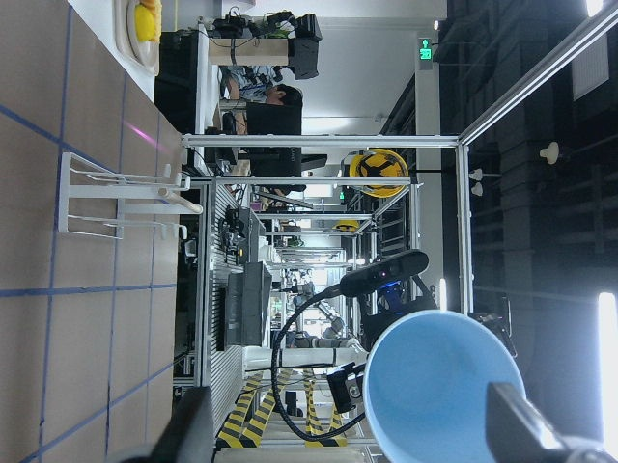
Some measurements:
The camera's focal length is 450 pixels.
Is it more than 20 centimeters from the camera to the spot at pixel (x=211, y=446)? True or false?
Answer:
false
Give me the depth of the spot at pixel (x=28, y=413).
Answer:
62.7 centimeters
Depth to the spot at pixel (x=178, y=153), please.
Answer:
136.8 centimeters
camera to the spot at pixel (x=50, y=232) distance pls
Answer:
70.1 centimeters
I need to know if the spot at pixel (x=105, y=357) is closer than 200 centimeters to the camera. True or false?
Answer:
true
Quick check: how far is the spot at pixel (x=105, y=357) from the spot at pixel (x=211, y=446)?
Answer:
86.4 centimeters
